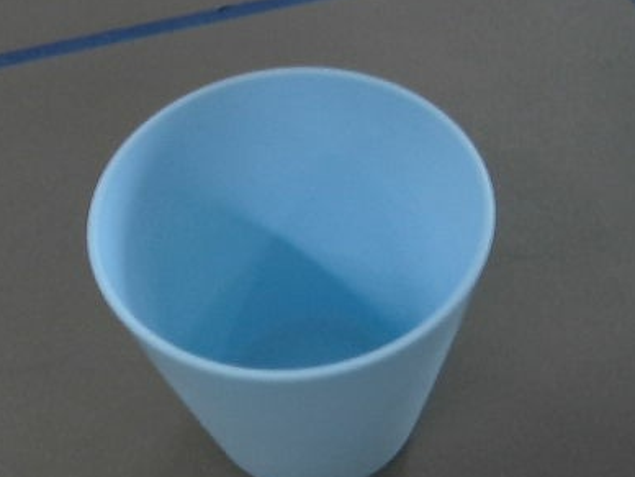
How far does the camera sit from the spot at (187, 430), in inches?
8.2

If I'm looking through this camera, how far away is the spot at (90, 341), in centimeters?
22.8

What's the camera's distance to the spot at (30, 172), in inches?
10.8

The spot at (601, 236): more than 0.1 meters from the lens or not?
yes

